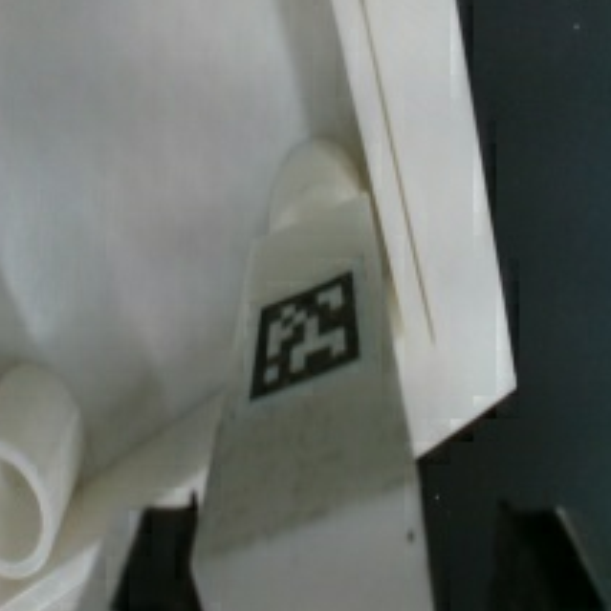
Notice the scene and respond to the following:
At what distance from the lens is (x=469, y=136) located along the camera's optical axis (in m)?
0.12

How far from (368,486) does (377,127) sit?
73 mm

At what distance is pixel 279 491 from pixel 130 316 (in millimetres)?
115

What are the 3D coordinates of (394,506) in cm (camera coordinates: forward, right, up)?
(6.0, 1.2, -1.5)

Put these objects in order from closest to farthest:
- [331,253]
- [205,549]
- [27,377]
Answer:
[205,549] → [331,253] → [27,377]

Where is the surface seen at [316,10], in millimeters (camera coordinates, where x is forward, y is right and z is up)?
(138, 4, 51)

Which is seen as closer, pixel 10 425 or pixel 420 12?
pixel 420 12

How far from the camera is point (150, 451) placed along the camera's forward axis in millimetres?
175

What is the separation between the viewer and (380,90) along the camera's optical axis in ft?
0.39

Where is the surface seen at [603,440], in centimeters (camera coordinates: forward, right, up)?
(18.4, 12.3, -3.1)

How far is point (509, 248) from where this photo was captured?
162 millimetres

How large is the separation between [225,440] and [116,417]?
0.373ft

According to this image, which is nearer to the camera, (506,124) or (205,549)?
(205,549)

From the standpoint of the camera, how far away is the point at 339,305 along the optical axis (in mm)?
91

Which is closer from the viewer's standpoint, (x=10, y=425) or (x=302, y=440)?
(x=302, y=440)

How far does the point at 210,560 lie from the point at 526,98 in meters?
0.14

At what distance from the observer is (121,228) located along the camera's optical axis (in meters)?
0.16

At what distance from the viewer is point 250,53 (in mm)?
141

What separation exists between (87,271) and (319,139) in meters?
0.09

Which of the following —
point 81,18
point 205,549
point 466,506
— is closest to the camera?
point 205,549

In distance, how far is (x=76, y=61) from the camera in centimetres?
14.2

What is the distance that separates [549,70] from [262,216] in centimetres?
9.8

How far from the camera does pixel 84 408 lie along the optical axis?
0.17 metres
